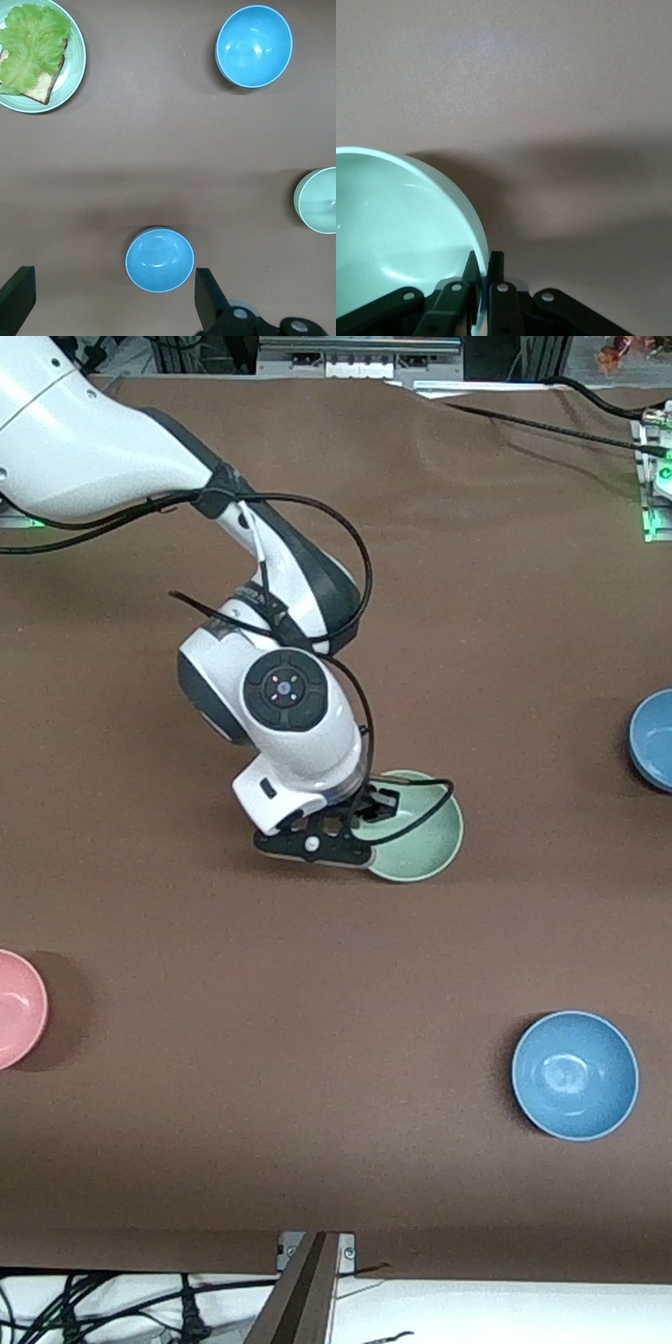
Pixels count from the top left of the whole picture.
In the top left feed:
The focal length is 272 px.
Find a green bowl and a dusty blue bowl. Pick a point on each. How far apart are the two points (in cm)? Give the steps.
Green bowl: pixel (328, 199), depth ≈ 56.6 cm
Dusty blue bowl: pixel (158, 258), depth ≈ 57.0 cm
Difference across the image ≈ 37.6 cm
Depth difference = 57.0 - 56.6 = 0.4 cm
Distance = √(difference across the image² + depth difference²) = √(37.6² + 0.4²) = 37.6 cm
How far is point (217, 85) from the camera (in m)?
0.515
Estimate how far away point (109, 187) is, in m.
0.544
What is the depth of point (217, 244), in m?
0.581
